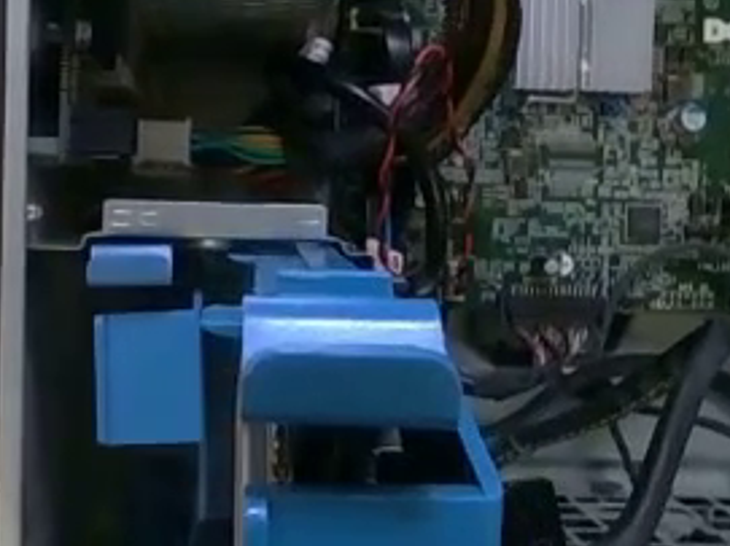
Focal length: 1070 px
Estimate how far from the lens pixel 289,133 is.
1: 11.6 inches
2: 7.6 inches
1
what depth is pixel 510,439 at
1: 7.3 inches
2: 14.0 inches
2
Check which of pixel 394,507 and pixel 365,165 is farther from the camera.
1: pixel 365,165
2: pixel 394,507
1
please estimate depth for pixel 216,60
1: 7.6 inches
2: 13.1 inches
2
